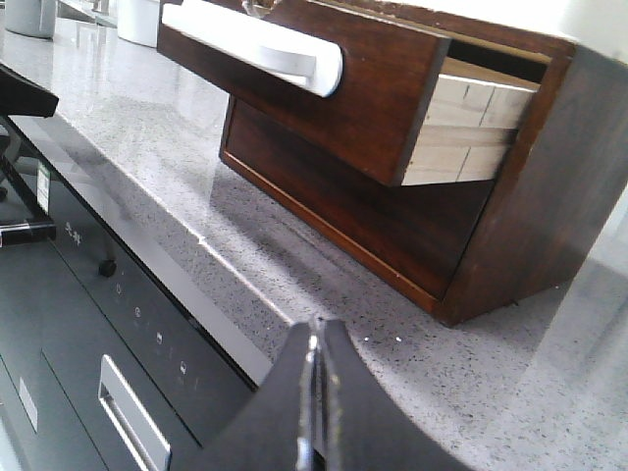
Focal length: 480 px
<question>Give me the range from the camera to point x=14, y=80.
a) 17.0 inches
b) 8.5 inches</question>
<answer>a)</answer>
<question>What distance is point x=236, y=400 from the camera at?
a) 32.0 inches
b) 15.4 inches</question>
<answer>b)</answer>
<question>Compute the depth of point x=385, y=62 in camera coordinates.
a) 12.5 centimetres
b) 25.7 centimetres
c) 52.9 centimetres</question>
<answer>b)</answer>
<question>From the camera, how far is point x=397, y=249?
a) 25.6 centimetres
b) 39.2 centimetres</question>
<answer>b)</answer>
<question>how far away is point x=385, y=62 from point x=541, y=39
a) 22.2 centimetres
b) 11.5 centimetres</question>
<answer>b)</answer>
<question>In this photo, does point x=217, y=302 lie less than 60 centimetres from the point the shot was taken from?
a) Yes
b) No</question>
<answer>a)</answer>
